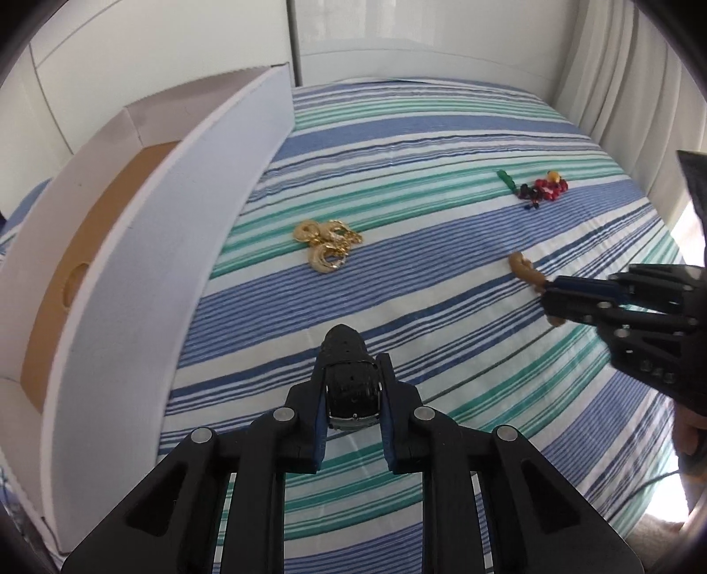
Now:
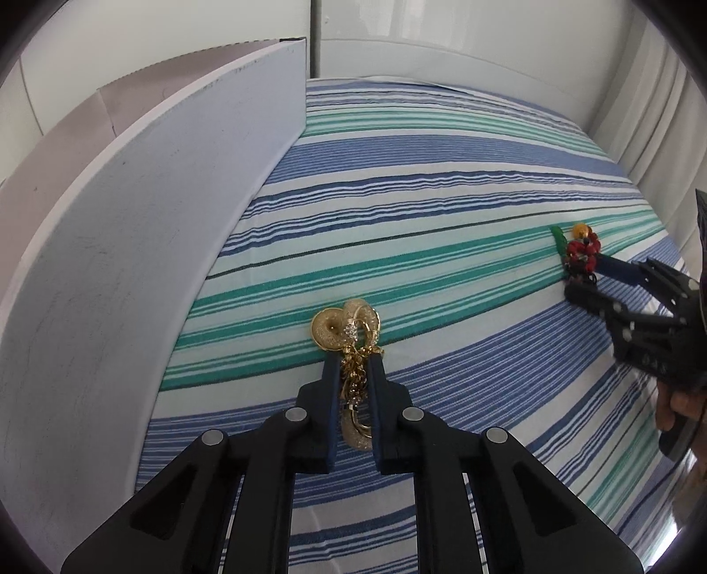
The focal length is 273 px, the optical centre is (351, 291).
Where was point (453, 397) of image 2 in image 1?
[400, 262]
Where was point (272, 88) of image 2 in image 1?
[272, 100]
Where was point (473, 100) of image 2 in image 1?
[429, 87]
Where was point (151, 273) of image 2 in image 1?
[213, 202]
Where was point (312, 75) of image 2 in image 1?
[296, 84]
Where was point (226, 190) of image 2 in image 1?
[250, 163]
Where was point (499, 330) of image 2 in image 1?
[432, 227]
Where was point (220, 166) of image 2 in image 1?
[246, 149]
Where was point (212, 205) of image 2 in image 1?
[243, 171]
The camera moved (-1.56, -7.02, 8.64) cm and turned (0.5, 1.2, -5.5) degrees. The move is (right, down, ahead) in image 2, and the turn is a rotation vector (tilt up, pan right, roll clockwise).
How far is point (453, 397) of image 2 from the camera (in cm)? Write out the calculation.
Match in image 1: (400, 262)
Lens distortion: too large to triangulate
Estimated depth ≈ 12.2 cm
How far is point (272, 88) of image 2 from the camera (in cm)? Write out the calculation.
Match in image 1: (272, 100)
Lens distortion: too large to triangulate
Estimated depth ≈ 14.4 cm
